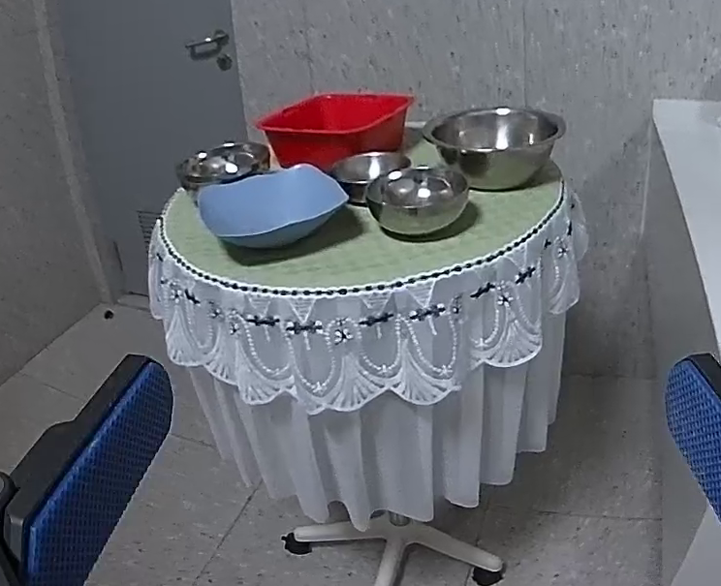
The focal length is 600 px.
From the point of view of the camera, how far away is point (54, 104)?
2092 millimetres

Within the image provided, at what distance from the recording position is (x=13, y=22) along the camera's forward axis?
1.82 meters

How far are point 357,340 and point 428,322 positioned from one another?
0.243ft

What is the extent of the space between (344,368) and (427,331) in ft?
0.31

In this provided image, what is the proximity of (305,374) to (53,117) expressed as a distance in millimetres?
2097

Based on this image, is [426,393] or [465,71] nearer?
[426,393]

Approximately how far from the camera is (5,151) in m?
1.94

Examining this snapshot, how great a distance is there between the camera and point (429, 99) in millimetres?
1492

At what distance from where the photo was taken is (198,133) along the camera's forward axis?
1906mm

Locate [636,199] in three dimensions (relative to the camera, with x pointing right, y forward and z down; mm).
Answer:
(717, 1411, -230)

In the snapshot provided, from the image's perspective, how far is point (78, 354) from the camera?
219.7cm

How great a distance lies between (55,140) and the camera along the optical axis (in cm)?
216.7

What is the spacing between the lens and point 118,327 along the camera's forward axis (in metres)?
2.34

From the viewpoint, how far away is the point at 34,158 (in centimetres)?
208.1

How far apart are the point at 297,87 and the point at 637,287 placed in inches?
44.49

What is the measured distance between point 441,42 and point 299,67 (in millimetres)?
431

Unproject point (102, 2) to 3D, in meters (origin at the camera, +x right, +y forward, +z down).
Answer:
(-0.959, 1.796, -0.994)

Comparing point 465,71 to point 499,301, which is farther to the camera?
point 465,71

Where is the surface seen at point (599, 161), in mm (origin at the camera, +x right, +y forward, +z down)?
(613, 1405, -328)

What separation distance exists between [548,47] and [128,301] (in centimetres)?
202.3
